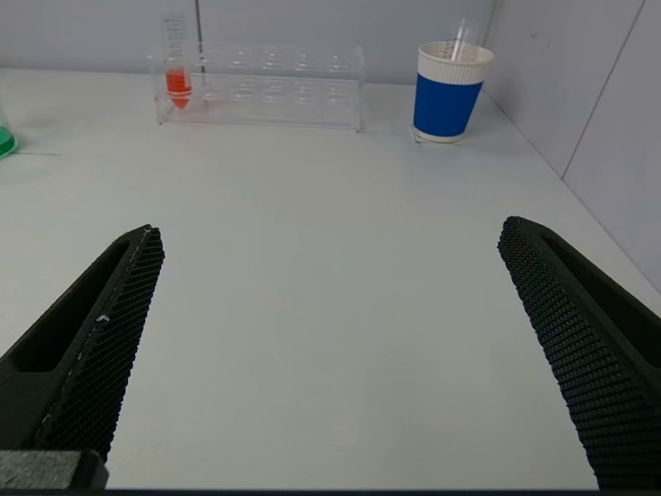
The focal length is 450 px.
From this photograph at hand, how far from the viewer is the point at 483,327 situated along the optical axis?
0.970ft

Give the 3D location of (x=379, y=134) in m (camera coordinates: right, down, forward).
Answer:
(0.054, -0.130, 0.521)

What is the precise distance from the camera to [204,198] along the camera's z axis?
389 mm

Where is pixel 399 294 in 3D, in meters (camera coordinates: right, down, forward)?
(0.046, 0.032, 0.314)

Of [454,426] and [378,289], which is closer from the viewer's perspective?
[454,426]

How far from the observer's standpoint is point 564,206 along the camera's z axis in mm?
428

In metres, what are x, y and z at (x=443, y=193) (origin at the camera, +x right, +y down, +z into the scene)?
(0.105, -0.051, 0.429)

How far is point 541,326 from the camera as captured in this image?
10.7 centimetres

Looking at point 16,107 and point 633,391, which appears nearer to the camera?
point 633,391

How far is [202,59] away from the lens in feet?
2.044

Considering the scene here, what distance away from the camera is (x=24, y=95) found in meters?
0.554

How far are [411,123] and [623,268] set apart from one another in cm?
28.4

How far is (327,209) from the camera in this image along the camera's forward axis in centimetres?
39.0

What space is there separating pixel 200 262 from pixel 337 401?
0.147m

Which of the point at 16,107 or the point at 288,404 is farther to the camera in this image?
the point at 16,107

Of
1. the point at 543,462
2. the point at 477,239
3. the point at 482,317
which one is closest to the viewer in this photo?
the point at 543,462

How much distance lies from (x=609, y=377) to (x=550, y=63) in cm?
50.5

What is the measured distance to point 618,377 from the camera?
3.17 inches

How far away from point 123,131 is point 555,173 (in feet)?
1.517

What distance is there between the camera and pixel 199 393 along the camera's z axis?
0.238 meters

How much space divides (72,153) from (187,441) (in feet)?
1.152

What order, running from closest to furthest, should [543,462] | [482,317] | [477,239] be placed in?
1. [543,462]
2. [482,317]
3. [477,239]

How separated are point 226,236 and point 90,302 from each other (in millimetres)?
259
